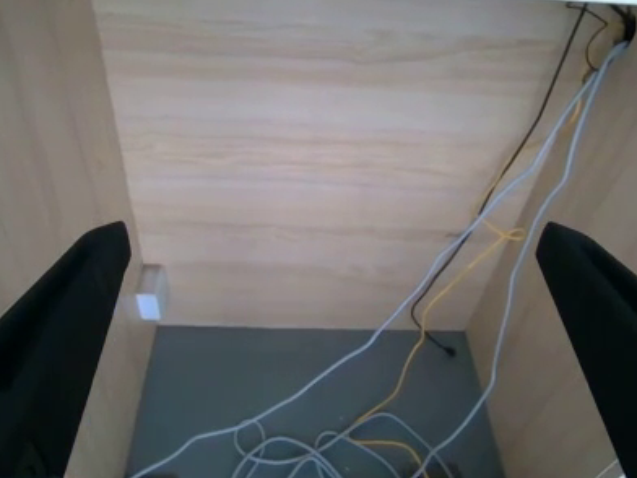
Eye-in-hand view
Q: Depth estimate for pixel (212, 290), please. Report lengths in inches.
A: about 44.7 inches
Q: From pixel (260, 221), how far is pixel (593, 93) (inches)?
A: about 23.1 inches
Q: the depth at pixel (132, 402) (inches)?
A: about 40.5 inches
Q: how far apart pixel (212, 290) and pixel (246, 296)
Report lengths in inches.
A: about 3.0 inches
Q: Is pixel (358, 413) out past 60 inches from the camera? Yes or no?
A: no
